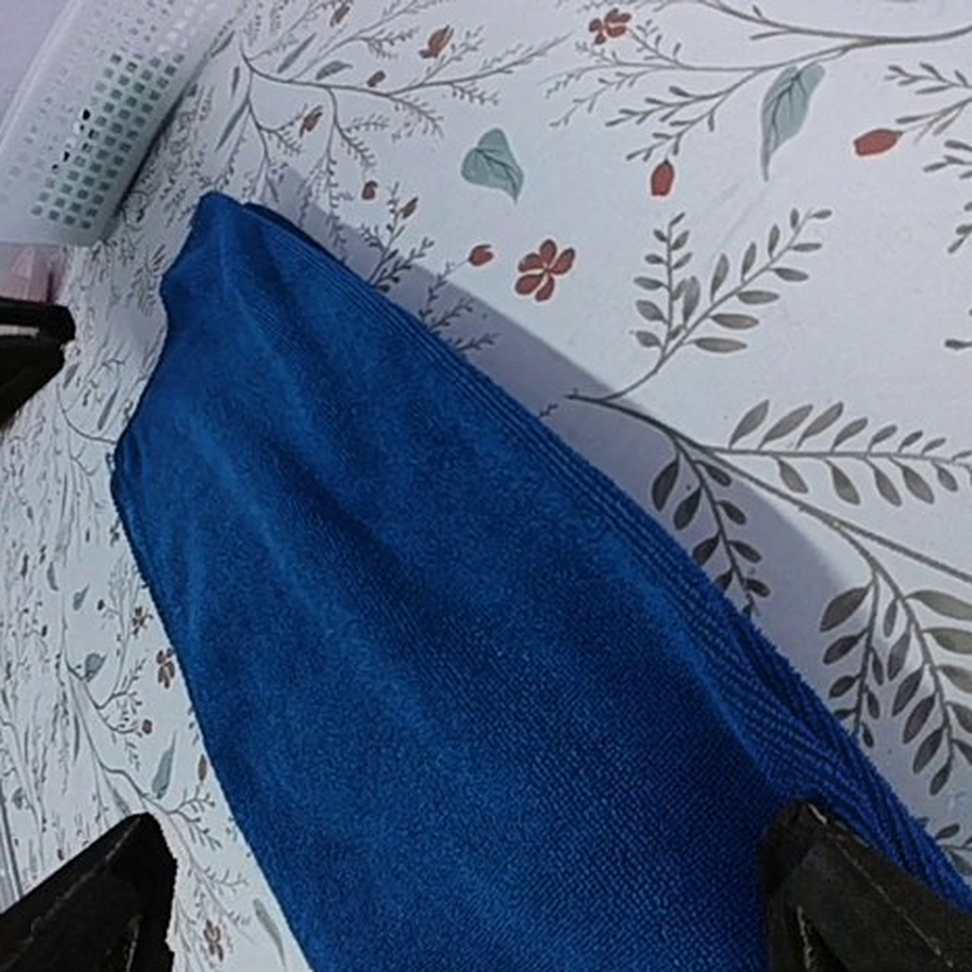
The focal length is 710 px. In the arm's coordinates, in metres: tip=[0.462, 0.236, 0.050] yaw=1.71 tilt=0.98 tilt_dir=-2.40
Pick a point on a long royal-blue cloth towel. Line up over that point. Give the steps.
Long royal-blue cloth towel: pixel (508, 750)
Where the gripper would land: (600, 821)
Gap right in the image: about -0.020 m
Gap up in the image: about 0.014 m
Image right, in the arm's axes = (cos(yaw), sin(yaw)) = (cos(1.71), sin(1.71)) = (-0.139, 0.990)
Image up, in the arm's axes = (-sin(yaw), cos(yaw)) = (-0.990, -0.139)
Move = gap right * image right + gap up * image up = -0.020 * (-0.139, 0.990) + 0.014 * (-0.990, -0.139) = (-0.011, -0.022) m
Goal = tip + move = (0.462, 0.236) + (-0.011, -0.022) = (0.451, 0.214) m
Length of the move = sqrt((-0.011)^2 + (-0.022)^2) = 0.025 m
Already lined up (within 0.02 m)? 0.025 >= 0.02, so no
